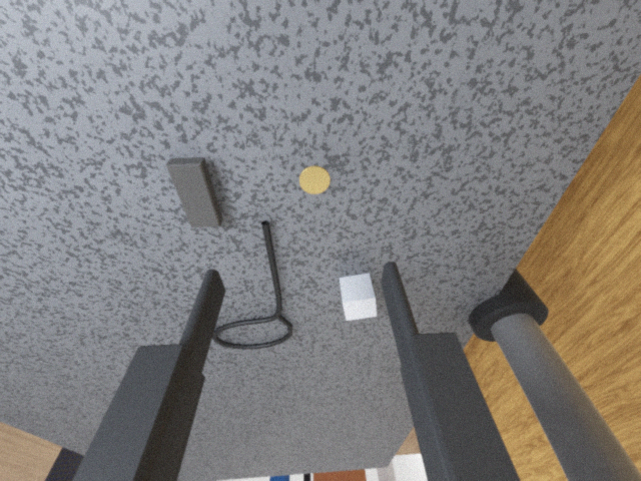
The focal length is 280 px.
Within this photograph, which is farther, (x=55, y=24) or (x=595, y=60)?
(x=595, y=60)

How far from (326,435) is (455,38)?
32.26 inches

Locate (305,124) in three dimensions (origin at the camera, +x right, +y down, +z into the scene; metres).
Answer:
(-0.010, -0.082, 0.196)

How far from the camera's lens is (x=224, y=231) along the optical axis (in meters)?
0.255

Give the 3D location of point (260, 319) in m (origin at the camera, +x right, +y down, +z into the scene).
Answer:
(-0.074, 0.098, 0.344)

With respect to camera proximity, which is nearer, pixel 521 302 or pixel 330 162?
pixel 330 162

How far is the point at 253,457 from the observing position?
0.810 m

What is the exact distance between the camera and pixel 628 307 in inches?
19.48

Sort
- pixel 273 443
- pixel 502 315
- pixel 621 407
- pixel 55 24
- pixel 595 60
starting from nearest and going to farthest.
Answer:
pixel 55 24, pixel 595 60, pixel 502 315, pixel 621 407, pixel 273 443

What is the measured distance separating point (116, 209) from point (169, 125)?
0.096m

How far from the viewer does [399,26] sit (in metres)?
0.162

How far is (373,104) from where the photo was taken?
0.622 feet

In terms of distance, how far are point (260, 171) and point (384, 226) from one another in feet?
0.402

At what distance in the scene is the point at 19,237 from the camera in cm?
24.6

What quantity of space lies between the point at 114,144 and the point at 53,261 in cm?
15.7

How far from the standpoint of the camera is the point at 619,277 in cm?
50.7

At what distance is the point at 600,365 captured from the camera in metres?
0.550
